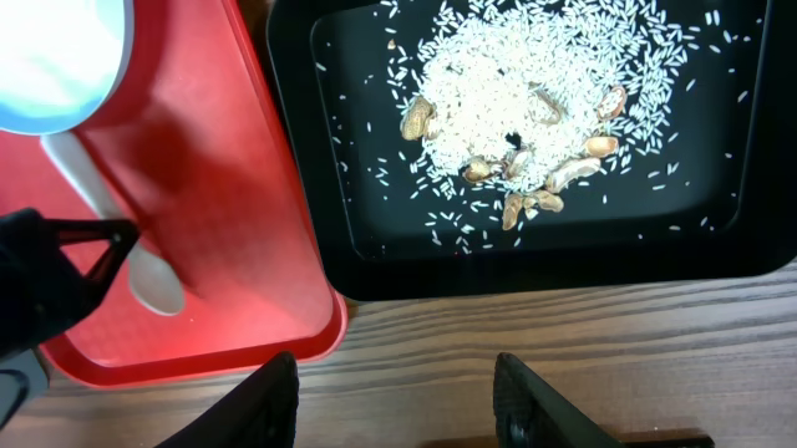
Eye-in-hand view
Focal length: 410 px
What is the separation between the fingertips and the white plastic utensil at (156, 288), in cm? -> 29.8
Under 10 centimetres from my fingertips to the black tray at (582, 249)? -> No
